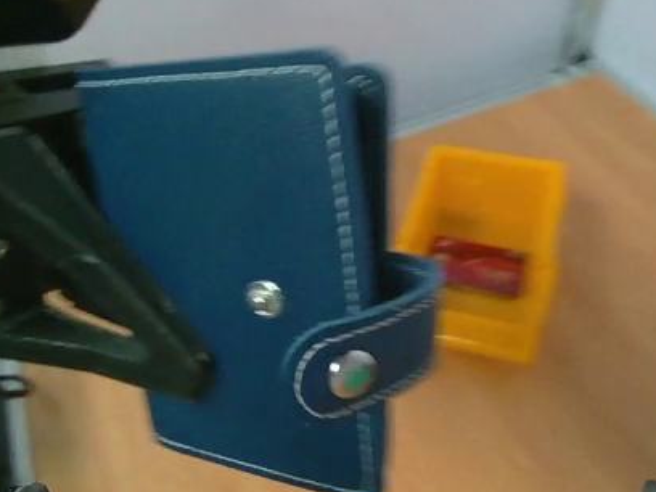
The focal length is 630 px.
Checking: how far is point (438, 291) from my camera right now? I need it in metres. Roughly 0.131 metres from the viewpoint.
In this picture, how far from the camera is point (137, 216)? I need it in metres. That's 0.151 metres.
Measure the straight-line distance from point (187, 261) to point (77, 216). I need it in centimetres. About 3.1 centimetres apart.
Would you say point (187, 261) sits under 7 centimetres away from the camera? Nope
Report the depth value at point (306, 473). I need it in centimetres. It's 15.0 centimetres away.
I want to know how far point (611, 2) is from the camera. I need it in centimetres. I'd say 75.8 centimetres.
